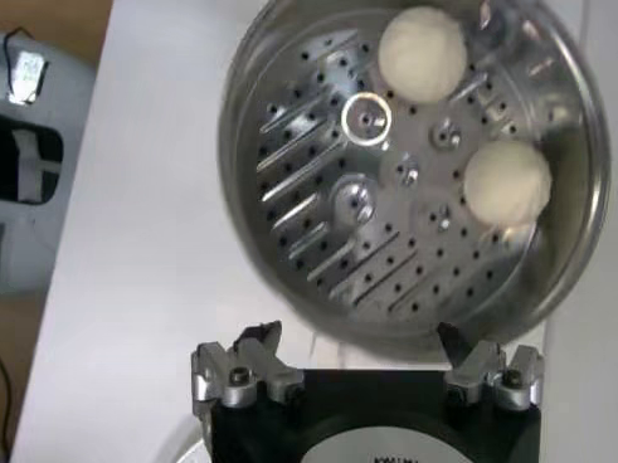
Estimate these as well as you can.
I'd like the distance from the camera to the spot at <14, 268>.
0.941m
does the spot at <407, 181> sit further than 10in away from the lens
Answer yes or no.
yes
